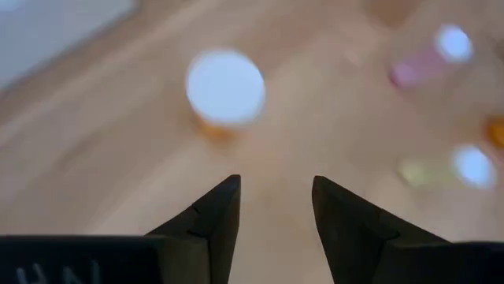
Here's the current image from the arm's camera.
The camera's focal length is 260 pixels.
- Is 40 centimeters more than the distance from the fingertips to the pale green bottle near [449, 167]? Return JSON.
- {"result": true}
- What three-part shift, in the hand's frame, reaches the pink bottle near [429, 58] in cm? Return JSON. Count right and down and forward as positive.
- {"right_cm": 13.6, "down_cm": -5.1, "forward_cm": 12.7}
